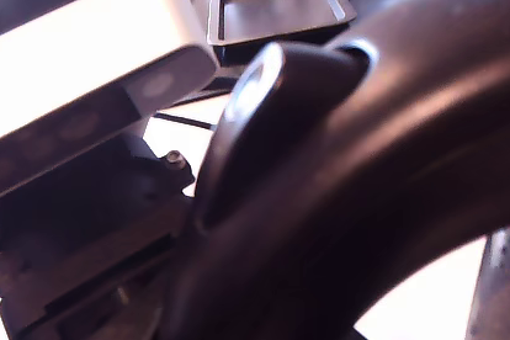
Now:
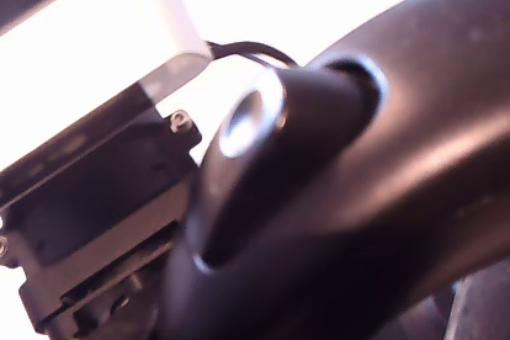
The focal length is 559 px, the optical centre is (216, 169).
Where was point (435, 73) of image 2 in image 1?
moved
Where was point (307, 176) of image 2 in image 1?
moved
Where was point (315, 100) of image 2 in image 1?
moved
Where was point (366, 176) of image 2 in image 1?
moved
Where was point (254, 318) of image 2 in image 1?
moved
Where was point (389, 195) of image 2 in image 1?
moved
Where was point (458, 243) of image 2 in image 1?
on the gripper
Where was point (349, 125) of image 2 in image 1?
moved
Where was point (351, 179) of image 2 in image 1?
moved
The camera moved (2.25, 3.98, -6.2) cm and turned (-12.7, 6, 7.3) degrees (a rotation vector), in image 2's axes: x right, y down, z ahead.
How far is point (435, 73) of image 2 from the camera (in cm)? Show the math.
Match in image 1: it moved, so can't triangulate
Depth by eye: about 6.4 cm
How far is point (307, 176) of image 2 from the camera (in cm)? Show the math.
Match in image 1: it moved, so can't triangulate
Depth by eye: about 7.0 cm
